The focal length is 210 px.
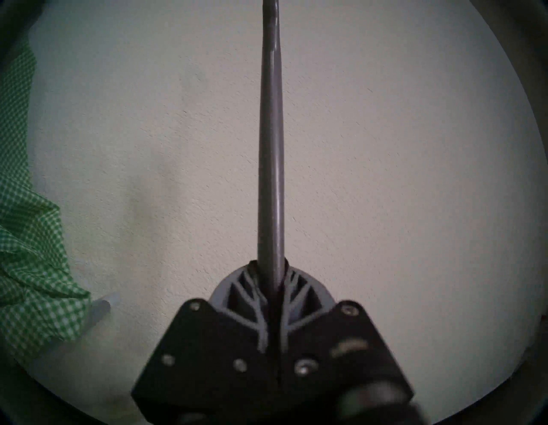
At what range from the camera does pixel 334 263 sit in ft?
0.997

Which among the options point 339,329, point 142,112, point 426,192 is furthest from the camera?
point 426,192

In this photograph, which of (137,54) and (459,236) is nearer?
(137,54)

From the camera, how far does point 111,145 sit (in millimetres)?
238

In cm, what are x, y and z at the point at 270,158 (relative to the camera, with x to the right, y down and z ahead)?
(0.0, -2.6, 10.7)

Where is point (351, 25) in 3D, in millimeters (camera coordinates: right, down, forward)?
(162, -366, 355)

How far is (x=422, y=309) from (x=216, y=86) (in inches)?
20.06

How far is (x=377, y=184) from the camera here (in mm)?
332

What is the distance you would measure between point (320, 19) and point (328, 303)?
0.474m

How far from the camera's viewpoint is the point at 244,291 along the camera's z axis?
0.091 m

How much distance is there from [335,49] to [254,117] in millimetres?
213

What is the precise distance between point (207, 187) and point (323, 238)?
17.8 cm

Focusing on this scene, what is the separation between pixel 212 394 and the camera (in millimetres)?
44

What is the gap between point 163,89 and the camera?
0.850 ft

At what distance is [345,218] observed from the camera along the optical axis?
31.4 centimetres

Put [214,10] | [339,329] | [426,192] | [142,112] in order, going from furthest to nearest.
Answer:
[426,192] > [214,10] > [142,112] > [339,329]

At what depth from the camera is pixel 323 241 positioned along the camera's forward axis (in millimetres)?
303

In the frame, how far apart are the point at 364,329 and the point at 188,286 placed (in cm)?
23.8

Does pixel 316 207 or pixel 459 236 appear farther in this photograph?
pixel 459 236

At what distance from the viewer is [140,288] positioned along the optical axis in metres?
0.237

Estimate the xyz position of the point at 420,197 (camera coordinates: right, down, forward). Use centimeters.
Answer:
(27.3, -2.0, 35.5)

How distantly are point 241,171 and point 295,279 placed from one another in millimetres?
205

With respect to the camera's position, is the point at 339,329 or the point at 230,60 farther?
the point at 230,60
